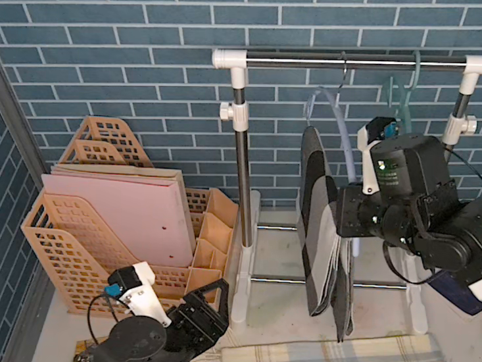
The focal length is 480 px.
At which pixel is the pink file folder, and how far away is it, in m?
(149, 221), 0.923 m
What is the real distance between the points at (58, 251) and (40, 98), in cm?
37.7
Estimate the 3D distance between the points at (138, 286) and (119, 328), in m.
0.106
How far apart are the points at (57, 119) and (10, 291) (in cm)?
39.0
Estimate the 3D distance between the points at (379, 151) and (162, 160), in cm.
74.3
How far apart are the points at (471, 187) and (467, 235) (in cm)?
85.9
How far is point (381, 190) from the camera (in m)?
0.513
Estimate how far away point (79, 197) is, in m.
0.868
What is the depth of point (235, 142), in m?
0.873
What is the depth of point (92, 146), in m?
0.985
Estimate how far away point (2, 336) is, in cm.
102.6
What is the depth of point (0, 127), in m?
1.023
